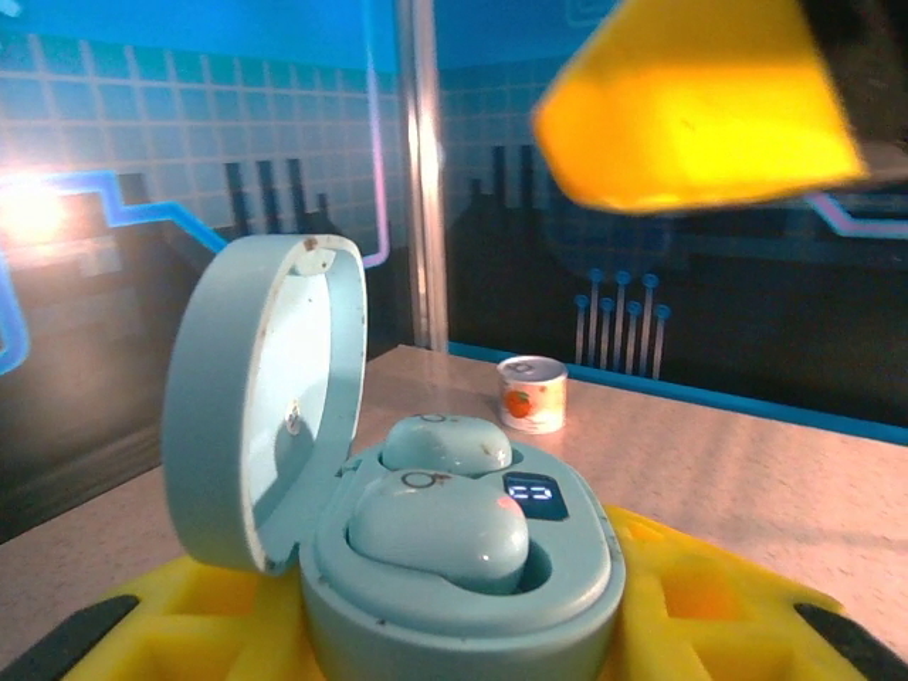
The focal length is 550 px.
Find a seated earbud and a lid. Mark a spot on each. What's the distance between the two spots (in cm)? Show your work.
Seated earbud: at (446, 525), depth ~ 6.0 cm
Lid: at (266, 283), depth ~ 5.8 cm
Difference across the image ~ 3.2 cm
Depth difference = 6.0 - 5.8 = 0.2 cm
Total distance = sqrt(difference across the image**2 + depth difference**2) = sqrt(3.2**2 + 0.2**2) = 3.2 cm
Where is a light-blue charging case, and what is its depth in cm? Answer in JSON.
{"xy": [266, 485], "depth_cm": 7.3}
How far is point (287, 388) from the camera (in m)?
0.083
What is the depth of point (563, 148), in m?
0.087
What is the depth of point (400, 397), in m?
0.708
